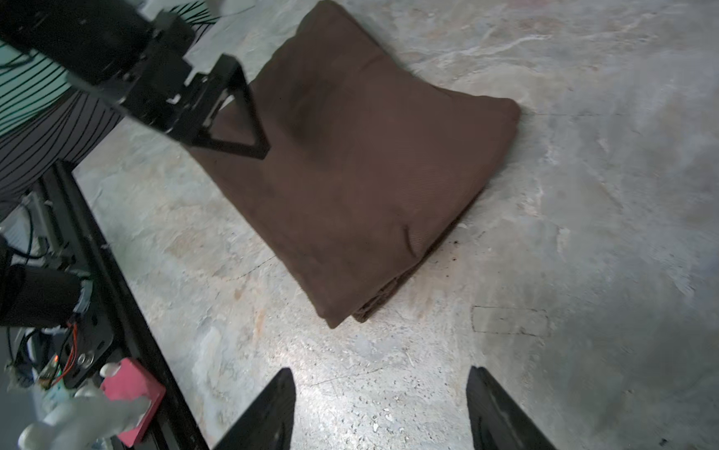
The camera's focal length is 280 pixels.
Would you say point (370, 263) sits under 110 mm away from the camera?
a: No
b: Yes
a
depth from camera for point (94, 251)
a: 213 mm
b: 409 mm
b
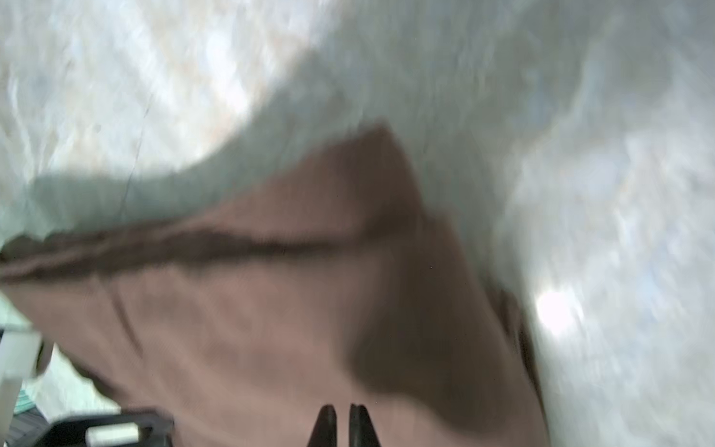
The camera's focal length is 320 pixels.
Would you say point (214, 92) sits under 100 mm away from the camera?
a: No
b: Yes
a
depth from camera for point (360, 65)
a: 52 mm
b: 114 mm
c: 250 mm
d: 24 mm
b
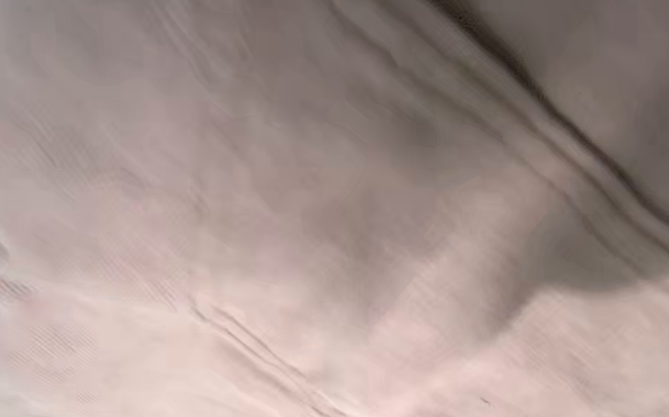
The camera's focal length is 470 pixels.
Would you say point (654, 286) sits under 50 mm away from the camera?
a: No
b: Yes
a
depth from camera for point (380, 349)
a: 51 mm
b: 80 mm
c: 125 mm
c
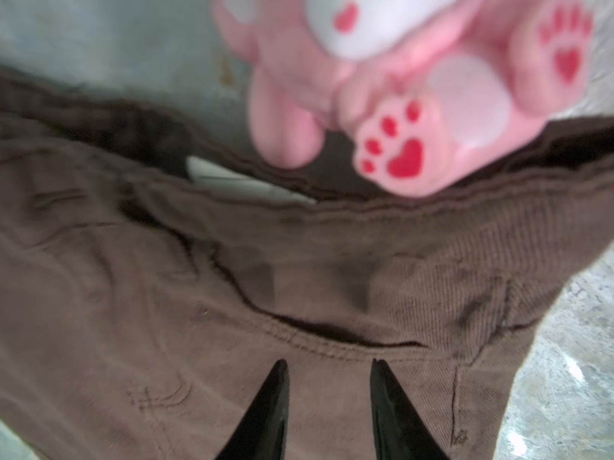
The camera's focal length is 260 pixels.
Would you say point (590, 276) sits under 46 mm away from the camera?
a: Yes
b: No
b
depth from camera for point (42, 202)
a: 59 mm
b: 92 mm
b
